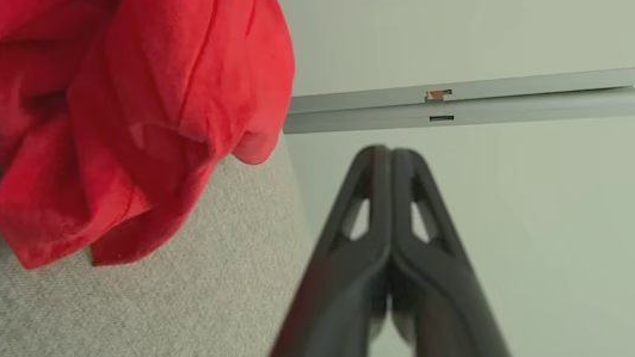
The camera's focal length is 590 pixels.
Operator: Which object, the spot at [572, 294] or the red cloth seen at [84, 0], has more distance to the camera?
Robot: spot at [572, 294]
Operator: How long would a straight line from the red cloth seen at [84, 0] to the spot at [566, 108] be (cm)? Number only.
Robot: 62.3
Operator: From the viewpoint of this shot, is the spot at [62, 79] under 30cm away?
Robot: Yes
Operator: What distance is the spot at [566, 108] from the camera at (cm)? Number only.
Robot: 66.9
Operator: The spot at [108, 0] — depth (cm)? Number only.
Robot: 16.4
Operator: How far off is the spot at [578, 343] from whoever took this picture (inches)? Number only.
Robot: 37.4
